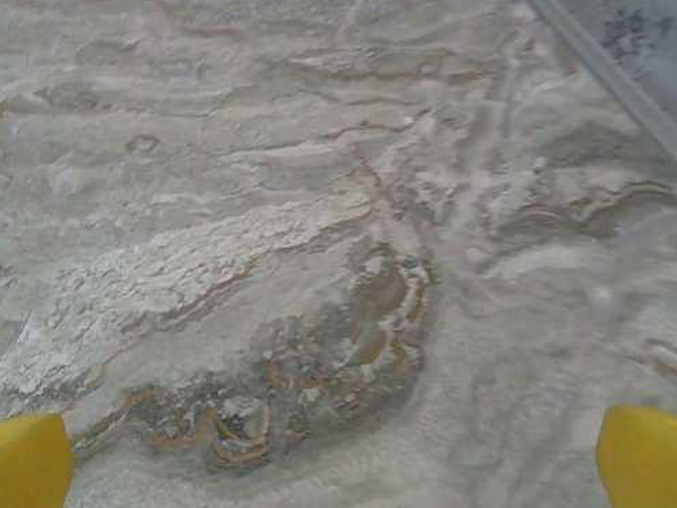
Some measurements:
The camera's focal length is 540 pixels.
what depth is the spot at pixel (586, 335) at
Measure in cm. 19.5
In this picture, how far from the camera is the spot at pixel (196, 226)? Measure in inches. 8.5
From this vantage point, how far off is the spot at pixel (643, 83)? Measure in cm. 35.3
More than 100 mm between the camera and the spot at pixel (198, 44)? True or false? True.
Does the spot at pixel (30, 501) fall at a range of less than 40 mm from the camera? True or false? False.
